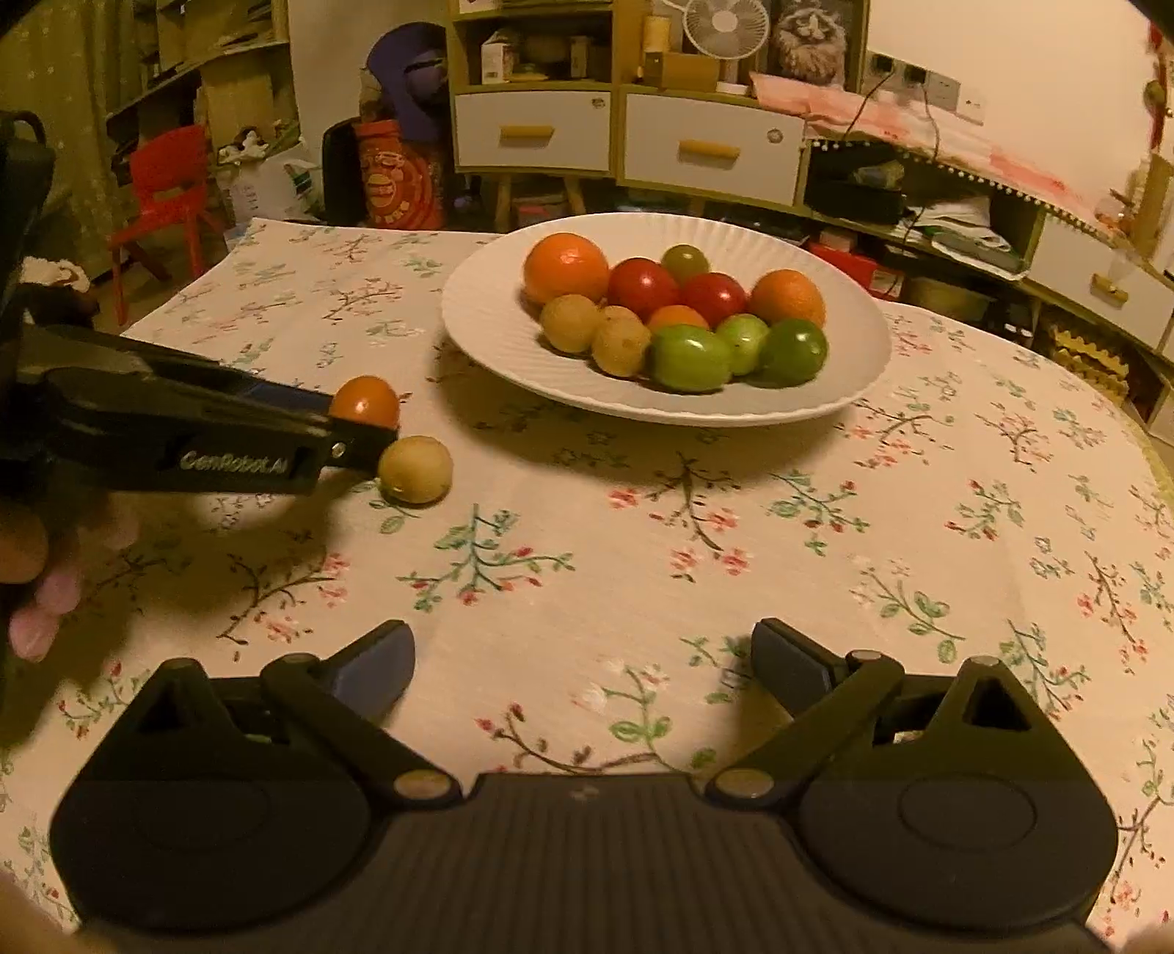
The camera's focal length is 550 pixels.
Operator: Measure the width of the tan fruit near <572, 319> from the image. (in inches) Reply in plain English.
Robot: About 1.0 inches.
